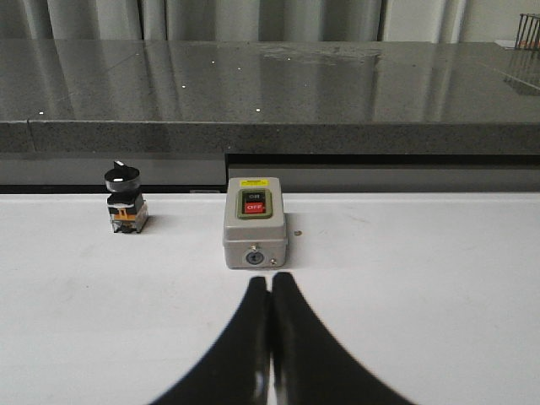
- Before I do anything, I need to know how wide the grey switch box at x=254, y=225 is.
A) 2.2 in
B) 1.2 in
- A)
